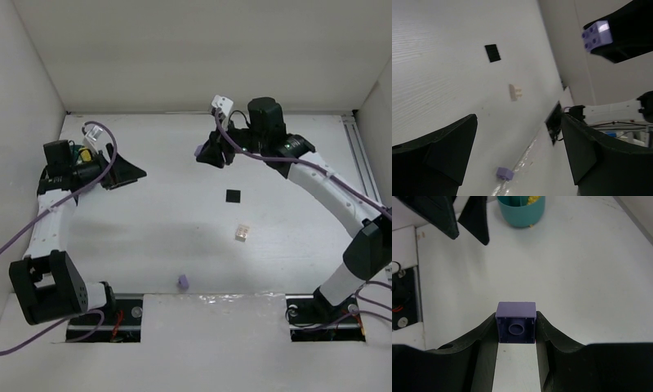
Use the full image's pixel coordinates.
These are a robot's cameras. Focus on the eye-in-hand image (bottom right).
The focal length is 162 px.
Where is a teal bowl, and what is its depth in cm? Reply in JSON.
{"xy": [521, 210], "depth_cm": 45.6}
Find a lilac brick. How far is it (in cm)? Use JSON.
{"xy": [516, 326], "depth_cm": 13.1}
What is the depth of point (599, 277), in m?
0.444
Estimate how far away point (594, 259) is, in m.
0.464
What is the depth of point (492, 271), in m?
0.492
